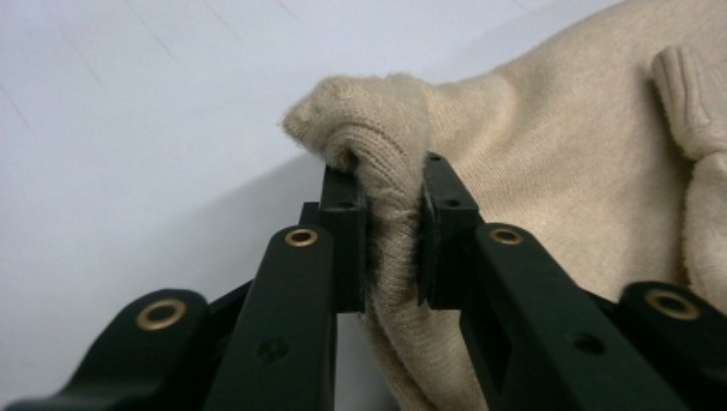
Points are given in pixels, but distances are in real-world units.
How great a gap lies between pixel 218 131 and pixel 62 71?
7.2cm

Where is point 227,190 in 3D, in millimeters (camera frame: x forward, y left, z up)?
(142, 52, 6)

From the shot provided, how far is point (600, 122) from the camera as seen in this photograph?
16.7 centimetres

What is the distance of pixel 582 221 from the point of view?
0.144 metres

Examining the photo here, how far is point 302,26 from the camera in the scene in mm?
189

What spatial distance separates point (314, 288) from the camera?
0.210 ft

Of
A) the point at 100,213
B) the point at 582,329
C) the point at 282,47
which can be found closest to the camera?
the point at 582,329

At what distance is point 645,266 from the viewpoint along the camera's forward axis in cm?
13.8

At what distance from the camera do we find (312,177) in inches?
5.89

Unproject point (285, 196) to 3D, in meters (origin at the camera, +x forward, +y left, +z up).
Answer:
(0.144, 0.030, 0.004)

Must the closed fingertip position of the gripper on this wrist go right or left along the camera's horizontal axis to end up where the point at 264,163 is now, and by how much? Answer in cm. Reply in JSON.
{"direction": "left", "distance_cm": 4.4}

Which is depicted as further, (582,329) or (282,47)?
(282,47)

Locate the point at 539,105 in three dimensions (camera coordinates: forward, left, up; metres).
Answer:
(0.163, -0.077, 0.044)

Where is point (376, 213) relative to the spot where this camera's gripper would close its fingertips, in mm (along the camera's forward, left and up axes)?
(-12, 1, -7)

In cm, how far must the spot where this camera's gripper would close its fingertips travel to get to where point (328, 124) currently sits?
2.4

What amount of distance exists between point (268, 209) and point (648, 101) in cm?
18.5

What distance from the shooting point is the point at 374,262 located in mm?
97

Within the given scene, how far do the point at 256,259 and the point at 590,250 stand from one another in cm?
12.2

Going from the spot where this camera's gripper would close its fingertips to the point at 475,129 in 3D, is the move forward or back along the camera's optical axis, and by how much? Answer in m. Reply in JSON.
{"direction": "forward", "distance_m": 0.036}

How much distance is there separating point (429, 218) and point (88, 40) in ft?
0.582

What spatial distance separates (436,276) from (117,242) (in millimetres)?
109

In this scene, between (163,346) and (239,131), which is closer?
(163,346)

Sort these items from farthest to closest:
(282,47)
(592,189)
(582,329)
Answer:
(282,47) → (592,189) → (582,329)

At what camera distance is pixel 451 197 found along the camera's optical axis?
0.285 ft

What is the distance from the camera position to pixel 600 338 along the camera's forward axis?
5.3 cm

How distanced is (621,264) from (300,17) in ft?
0.599

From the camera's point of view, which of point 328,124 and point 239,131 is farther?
point 239,131
